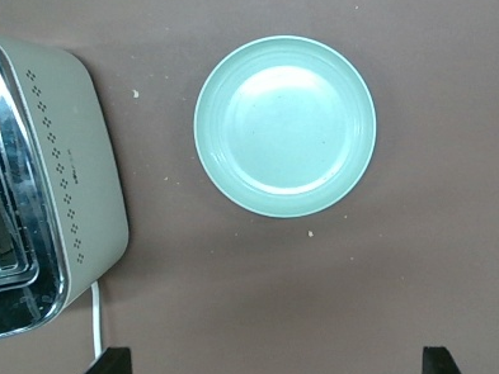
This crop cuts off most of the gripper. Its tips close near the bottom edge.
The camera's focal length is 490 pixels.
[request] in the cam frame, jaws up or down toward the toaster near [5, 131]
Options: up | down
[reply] up
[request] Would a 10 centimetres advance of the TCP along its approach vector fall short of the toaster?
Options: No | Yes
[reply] Yes
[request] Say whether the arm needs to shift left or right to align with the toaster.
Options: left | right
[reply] left
